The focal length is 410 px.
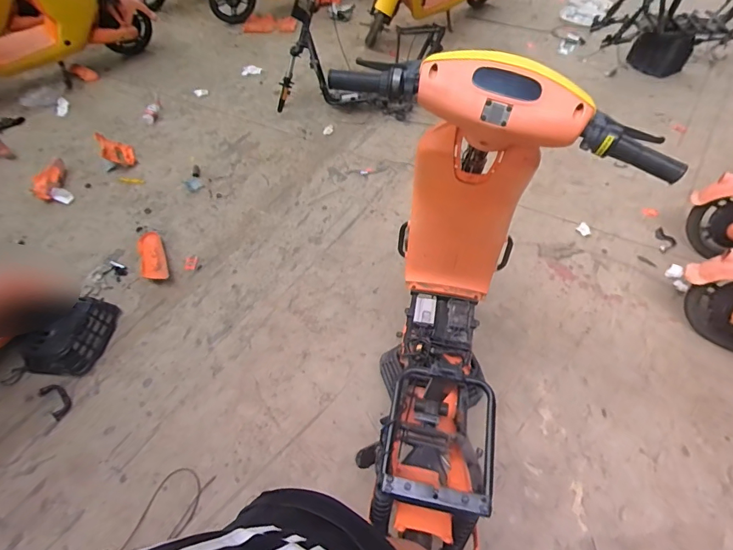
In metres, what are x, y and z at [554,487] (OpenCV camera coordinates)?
(0.607, 0.683, 1.312)

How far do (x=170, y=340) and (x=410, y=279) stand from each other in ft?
2.955

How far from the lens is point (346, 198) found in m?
2.004

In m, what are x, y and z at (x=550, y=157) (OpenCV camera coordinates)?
(1.004, -0.641, 2.228)

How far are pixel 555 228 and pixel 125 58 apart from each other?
251.3 cm

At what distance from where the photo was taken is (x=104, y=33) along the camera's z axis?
7.050 ft

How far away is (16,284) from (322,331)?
1.117 meters

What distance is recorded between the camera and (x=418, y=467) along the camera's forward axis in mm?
1082

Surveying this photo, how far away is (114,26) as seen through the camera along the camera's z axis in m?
2.178

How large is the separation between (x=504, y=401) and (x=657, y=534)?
1.835 ft

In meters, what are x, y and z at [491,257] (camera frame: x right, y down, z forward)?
(0.382, -0.055, 1.248)

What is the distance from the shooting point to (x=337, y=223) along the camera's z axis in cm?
190.8

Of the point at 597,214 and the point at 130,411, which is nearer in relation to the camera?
the point at 130,411

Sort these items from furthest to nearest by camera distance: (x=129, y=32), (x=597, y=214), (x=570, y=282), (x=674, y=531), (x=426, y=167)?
(x=129, y=32) → (x=597, y=214) → (x=570, y=282) → (x=674, y=531) → (x=426, y=167)

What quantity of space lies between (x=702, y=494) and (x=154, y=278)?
80.95 inches

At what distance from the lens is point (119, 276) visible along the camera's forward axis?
161.2 centimetres

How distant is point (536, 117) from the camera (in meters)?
0.692

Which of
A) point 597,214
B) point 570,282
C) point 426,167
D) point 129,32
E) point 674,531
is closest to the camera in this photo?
point 426,167

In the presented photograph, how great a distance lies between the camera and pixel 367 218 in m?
1.928

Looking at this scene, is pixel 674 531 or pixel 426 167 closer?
pixel 426 167

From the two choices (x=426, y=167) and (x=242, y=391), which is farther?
(x=242, y=391)

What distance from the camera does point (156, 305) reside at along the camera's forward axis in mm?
1573

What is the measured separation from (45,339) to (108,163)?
78.9cm
